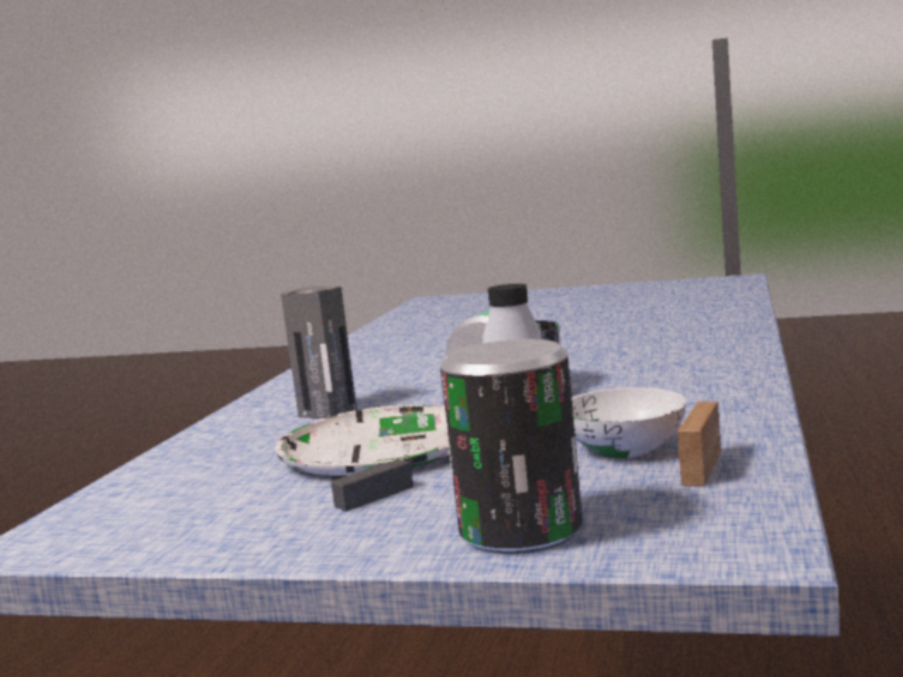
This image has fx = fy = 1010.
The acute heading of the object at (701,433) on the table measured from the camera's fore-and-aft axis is 25°.
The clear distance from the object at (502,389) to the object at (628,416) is 7.9 centimetres.
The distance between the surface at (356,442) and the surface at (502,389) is 29.7 centimetres.
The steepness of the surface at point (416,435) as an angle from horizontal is 0°.
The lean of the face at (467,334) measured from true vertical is 1°.
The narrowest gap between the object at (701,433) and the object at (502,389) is 8.0 centimetres.
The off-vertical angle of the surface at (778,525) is 90°.
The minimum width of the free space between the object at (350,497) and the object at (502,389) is 8.3 centimetres.
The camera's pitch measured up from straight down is 79°.
